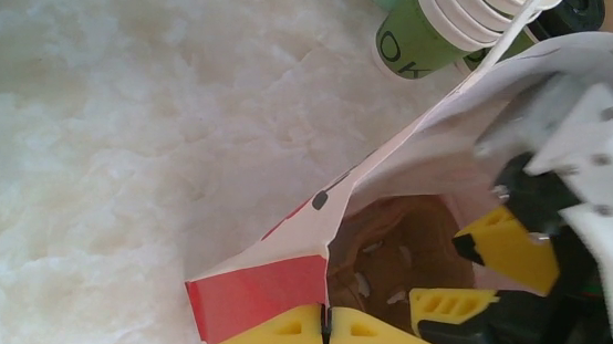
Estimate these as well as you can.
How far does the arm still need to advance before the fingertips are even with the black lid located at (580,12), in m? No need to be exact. ~0.31 m
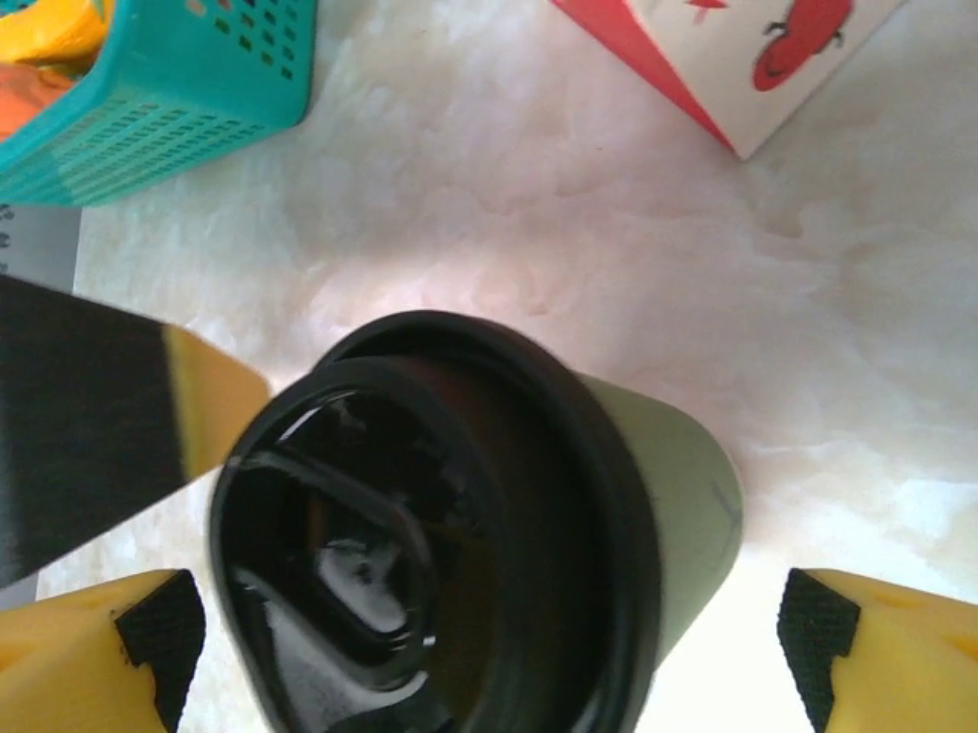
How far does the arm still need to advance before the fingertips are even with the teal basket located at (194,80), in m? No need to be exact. ~0.22 m
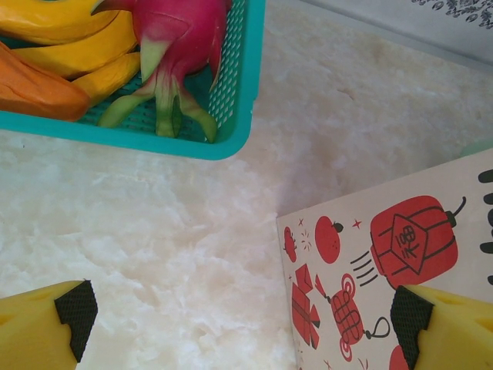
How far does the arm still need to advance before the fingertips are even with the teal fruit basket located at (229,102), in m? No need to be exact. ~0.22 m
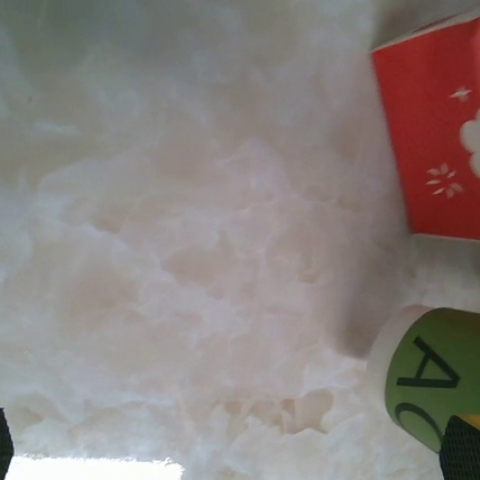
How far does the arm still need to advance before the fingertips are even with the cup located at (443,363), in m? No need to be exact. ~0.08 m
